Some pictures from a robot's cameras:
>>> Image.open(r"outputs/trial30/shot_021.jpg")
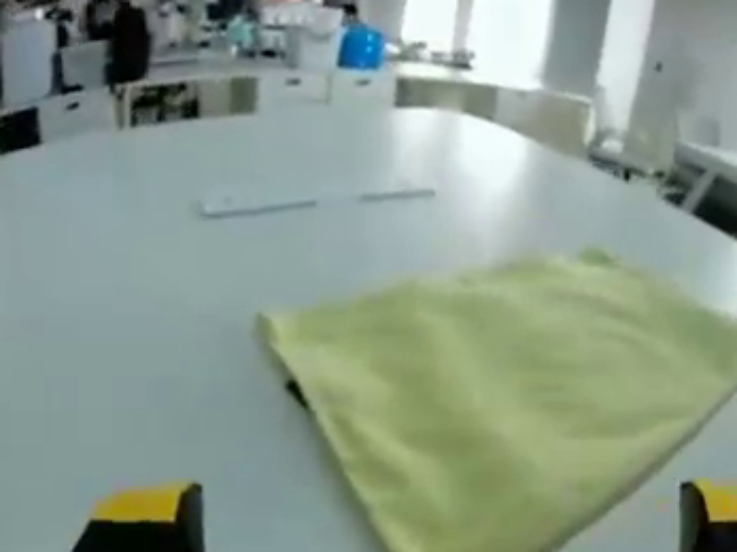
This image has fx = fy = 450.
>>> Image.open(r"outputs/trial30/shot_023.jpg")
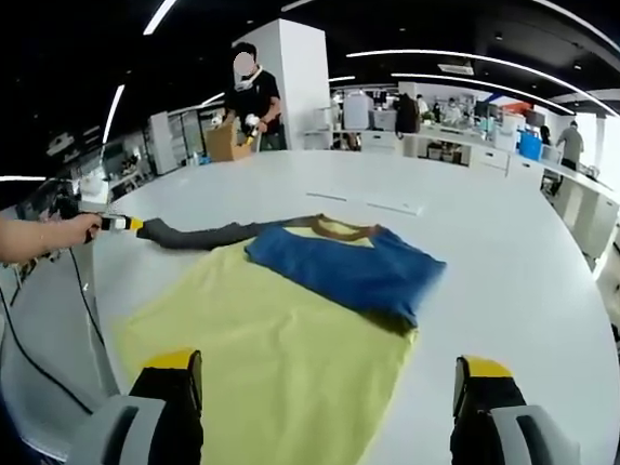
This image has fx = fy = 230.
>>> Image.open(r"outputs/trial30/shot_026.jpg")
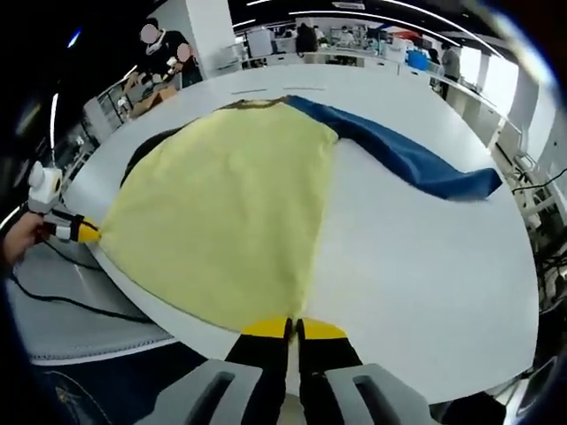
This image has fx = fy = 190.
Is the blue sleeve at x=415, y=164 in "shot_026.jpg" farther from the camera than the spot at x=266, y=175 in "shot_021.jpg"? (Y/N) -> N
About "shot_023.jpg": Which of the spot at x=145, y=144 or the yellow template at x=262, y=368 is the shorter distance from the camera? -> yellow template at x=262, y=368
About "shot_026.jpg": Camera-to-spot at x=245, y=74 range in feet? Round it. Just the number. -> 2
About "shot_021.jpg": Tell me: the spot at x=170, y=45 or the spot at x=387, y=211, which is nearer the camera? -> spot at x=387, y=211
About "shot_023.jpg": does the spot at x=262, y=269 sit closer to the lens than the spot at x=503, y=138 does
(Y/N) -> Y
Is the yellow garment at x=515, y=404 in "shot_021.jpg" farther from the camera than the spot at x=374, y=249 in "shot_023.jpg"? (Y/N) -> N
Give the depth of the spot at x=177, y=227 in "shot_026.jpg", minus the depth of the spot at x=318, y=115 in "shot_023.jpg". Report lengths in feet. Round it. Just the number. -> -8
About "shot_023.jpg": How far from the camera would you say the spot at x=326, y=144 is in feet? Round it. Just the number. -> 10
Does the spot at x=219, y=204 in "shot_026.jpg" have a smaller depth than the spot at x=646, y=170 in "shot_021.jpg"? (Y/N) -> Y
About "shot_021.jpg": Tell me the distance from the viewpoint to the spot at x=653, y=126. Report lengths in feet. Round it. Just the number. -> 12
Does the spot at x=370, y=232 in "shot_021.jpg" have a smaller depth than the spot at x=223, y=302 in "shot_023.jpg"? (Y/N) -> N
